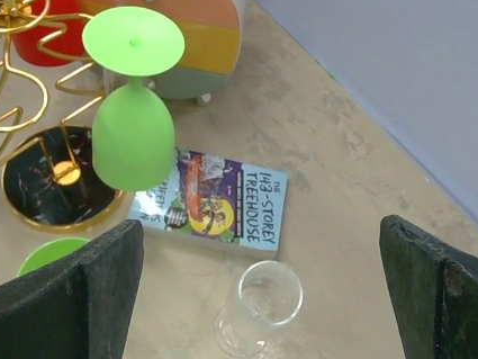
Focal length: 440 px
<question>To get the book sliding toward the disc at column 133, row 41, which side of it do I hit, right or left, camera view?</question>
<answer>right</answer>
<question>If a cloth were dragged sideways across the view toward the right, which would be the final one it met, the book or the disc?</question>
<answer>the book</answer>
<question>When painting this scene from back to front, would the book be painted before the disc?</question>
<answer>yes</answer>
<question>Flicking between left and right images of a stereo camera here, which would appear to jump less: the book or the disc?</question>
<answer>the book</answer>
